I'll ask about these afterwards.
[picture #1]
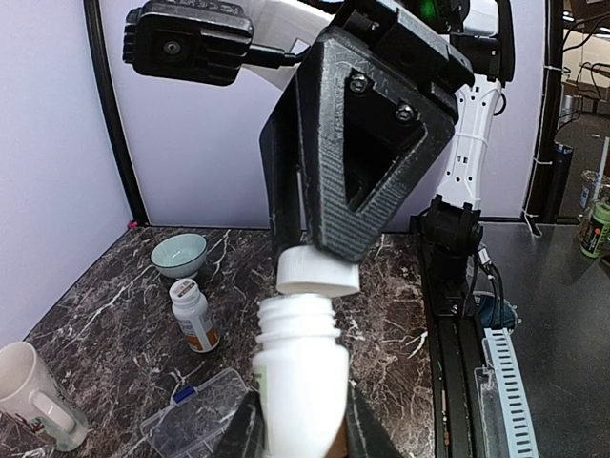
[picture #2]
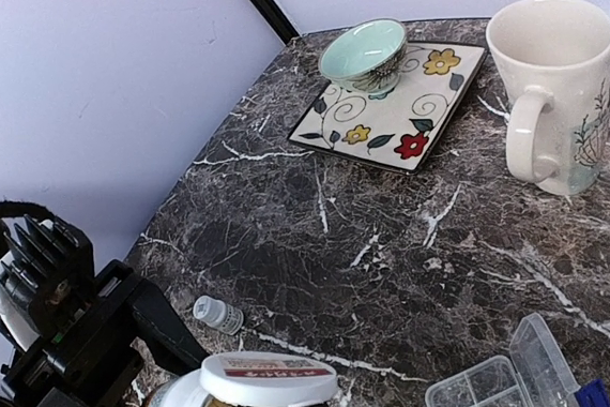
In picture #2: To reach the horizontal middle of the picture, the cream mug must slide left.
